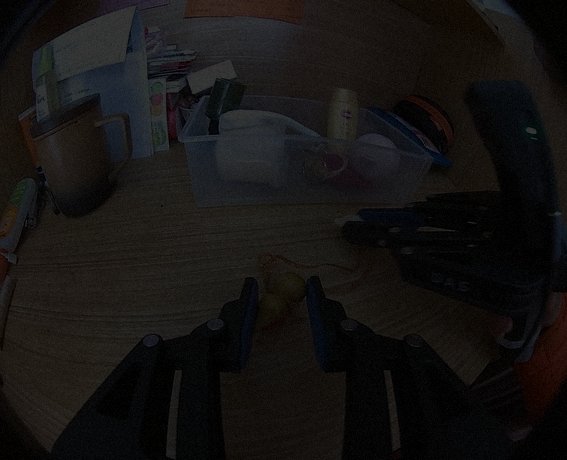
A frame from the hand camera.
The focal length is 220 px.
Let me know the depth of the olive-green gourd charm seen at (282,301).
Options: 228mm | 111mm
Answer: 111mm
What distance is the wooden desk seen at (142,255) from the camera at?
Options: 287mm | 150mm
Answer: 150mm
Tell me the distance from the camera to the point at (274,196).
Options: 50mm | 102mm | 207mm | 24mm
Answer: 207mm
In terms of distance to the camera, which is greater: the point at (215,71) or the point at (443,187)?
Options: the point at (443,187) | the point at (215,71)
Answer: the point at (443,187)
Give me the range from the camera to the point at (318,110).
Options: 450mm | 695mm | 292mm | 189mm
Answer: 292mm
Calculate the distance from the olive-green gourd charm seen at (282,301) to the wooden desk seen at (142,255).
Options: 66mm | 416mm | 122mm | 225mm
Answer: 122mm
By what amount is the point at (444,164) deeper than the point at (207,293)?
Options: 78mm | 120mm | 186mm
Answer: 186mm
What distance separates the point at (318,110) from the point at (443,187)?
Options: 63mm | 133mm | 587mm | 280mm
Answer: 280mm
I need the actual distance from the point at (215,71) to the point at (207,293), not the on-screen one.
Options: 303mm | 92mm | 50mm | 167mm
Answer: 303mm
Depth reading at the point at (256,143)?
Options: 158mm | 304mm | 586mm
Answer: 158mm
